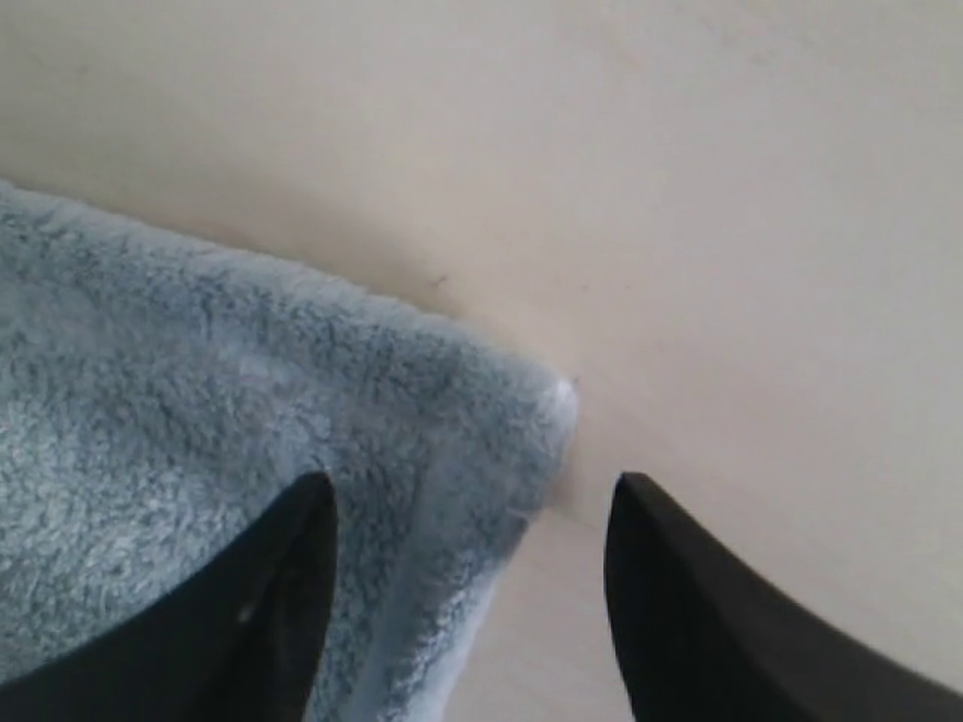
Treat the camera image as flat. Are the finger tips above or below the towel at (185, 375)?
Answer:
below
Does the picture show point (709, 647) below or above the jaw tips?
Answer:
below
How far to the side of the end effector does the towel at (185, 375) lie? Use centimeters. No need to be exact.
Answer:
left 5 cm
